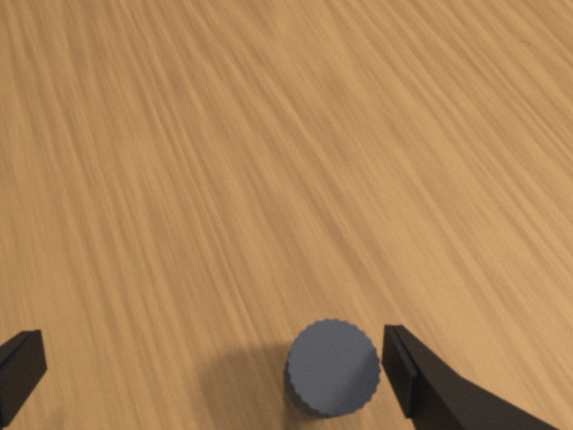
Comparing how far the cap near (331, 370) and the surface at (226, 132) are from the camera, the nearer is the cap near (331, 370).
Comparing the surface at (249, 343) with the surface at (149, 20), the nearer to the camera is the surface at (249, 343).
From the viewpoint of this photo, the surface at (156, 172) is 16.2 cm away.
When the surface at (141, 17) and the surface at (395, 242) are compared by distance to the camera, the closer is the surface at (395, 242).
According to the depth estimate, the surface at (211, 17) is 19.7 cm from the camera.
